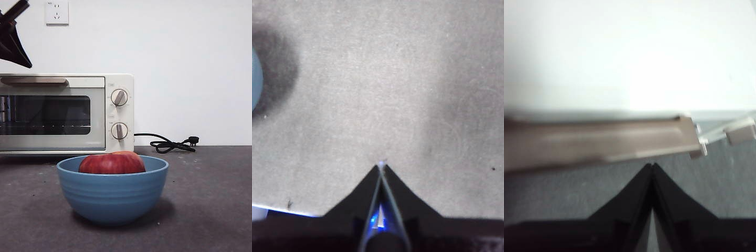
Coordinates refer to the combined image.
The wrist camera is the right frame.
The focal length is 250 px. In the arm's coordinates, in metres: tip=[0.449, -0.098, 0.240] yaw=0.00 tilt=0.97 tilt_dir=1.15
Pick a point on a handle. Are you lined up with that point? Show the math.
Handle: at (593, 143)
Going straight down, the gripper lands at: (638, 187)
Gap right in the image: about -0.025 m
Gap up in the image: about 0.023 m
Image right, in the arm's axes = (cos(yaw), sin(yaw)) = (cos(0.00), sin(0.00)) = (1.000, 0.000)
Image up, in the arm's axes = (-sin(yaw), cos(yaw)) = (0.000, 1.000)
Move = gap right * image right + gap up * image up = -0.025 * (1.000, 0.000) + 0.023 * (0.000, 1.000) = (-0.025, 0.023) m
New position = tip + move = (0.449, -0.098) + (-0.025, 0.023) = (0.424, -0.075) m
Distance to move = sqrt((-0.025)^2 + 0.023^2) = 0.034 m
Lined up (within 0.02 m)? 0.034 >= 0.02, so no
